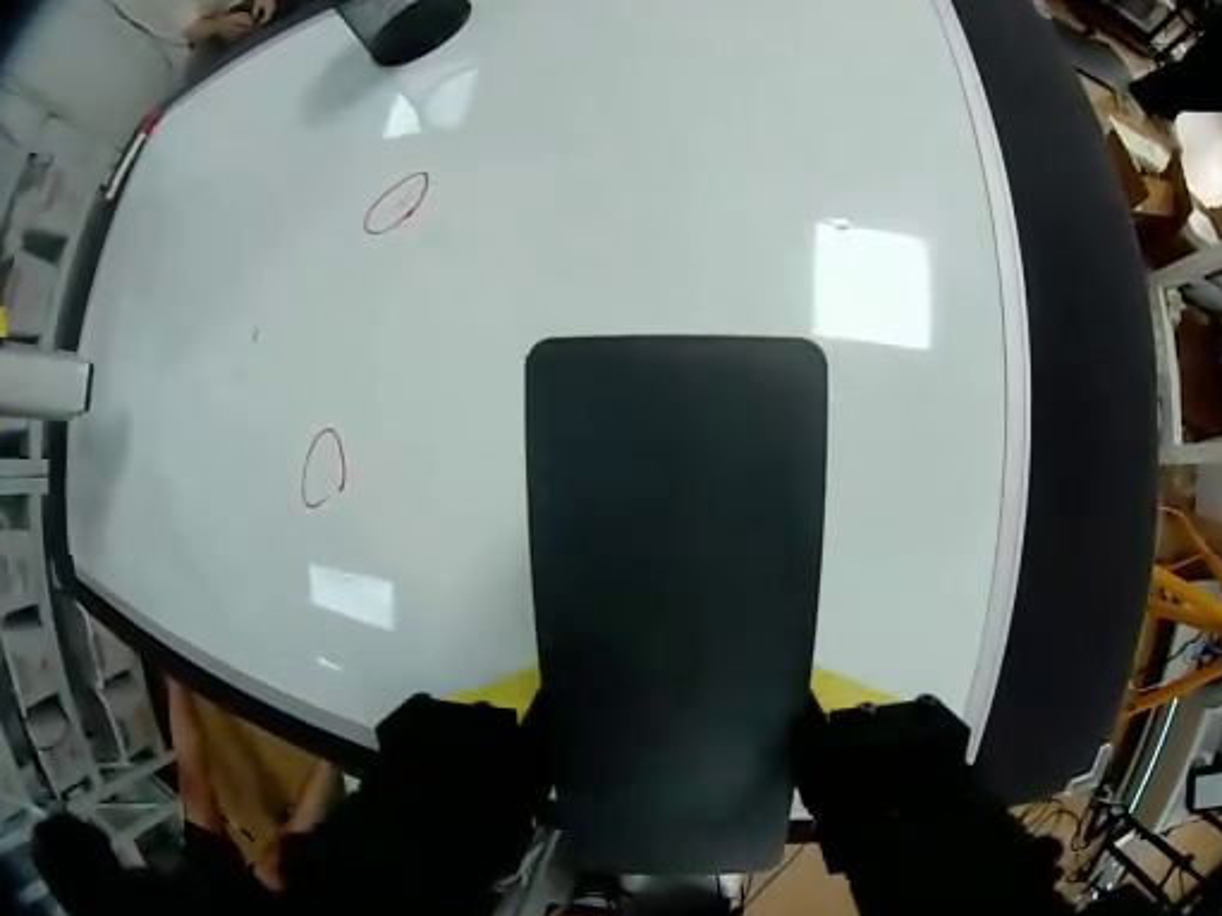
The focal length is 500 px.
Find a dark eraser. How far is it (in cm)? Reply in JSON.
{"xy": [677, 577], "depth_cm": 8.3}
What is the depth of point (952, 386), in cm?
21.3
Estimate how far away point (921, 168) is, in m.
0.211
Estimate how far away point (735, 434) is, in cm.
8.1
